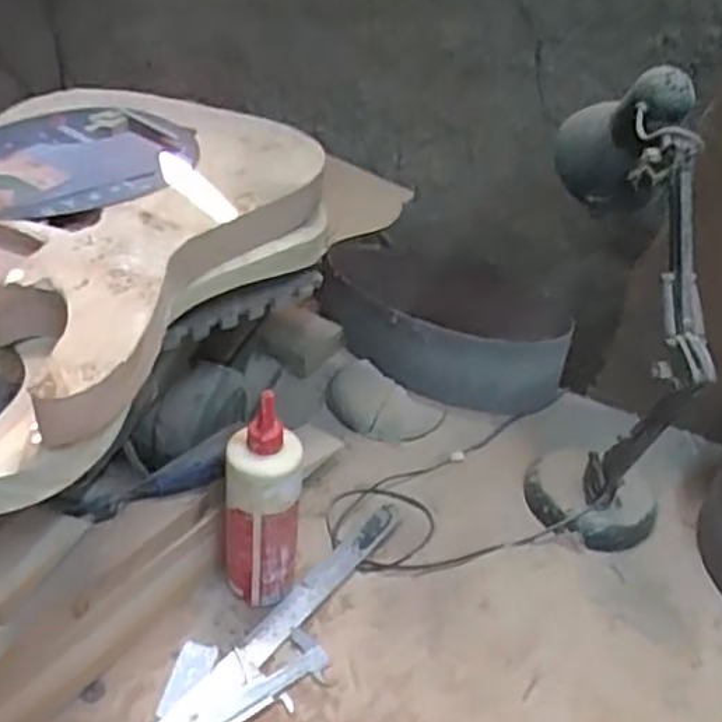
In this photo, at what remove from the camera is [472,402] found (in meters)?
1.029

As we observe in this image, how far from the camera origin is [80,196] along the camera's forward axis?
0.618m

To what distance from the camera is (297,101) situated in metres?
1.129

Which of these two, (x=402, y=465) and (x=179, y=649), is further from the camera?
(x=402, y=465)

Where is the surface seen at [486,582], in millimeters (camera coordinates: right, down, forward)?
(127, 225, 821)

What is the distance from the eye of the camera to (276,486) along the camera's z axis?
679 millimetres

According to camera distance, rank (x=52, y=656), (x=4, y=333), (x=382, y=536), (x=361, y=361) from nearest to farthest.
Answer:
(x=4, y=333)
(x=52, y=656)
(x=382, y=536)
(x=361, y=361)

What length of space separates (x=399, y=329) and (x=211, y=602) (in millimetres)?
406

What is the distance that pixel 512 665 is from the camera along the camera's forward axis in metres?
0.747

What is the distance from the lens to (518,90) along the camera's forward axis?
1.032 metres

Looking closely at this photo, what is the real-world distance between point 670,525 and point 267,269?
20.89 inches

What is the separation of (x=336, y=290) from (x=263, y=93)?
0.957 ft

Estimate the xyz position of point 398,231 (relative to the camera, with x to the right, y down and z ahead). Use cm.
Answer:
(5.3, -18.6, 116.0)

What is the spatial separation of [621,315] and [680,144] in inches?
12.76

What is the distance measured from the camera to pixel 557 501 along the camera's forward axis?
889 mm

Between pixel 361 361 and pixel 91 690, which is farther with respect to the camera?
pixel 361 361

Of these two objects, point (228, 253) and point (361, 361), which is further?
point (361, 361)

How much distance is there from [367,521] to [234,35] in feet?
2.141

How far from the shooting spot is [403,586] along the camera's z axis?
81.1cm

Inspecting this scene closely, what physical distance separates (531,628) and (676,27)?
2.225ft

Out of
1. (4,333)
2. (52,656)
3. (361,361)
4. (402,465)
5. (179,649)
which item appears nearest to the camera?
(4,333)

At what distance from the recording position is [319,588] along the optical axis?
79.1 centimetres

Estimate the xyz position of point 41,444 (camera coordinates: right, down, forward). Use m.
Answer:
(-0.193, 0.050, 0.487)
